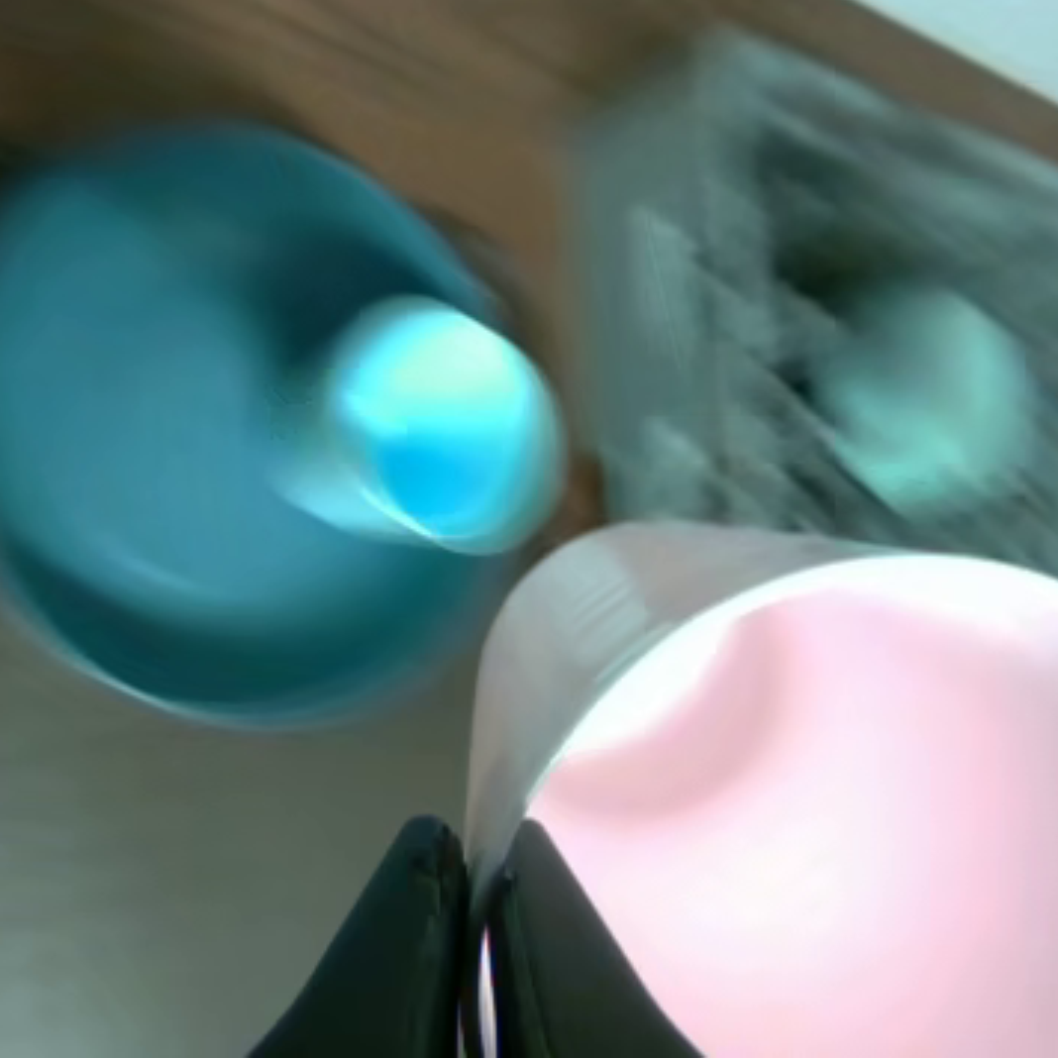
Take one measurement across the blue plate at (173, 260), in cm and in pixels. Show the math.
Physical size ≈ 20.6 cm
Edge pixels: (196, 126), (224, 722)
Size in pixels = √((224 − 196)² + (722 − 126)²) = 597 px
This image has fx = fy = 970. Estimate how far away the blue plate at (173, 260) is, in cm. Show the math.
Distance = focal length × physical size ÷ size in pixels = 970 × 20.6 ÷ 597 = 33.5 cm
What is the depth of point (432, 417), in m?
0.334
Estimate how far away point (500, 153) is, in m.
0.465
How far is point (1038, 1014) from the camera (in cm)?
10.8
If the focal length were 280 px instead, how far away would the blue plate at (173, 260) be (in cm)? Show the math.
Distance = focal length × physical size ÷ size in pixels = 280 × 20.6 ÷ 597 = 9.7 cm
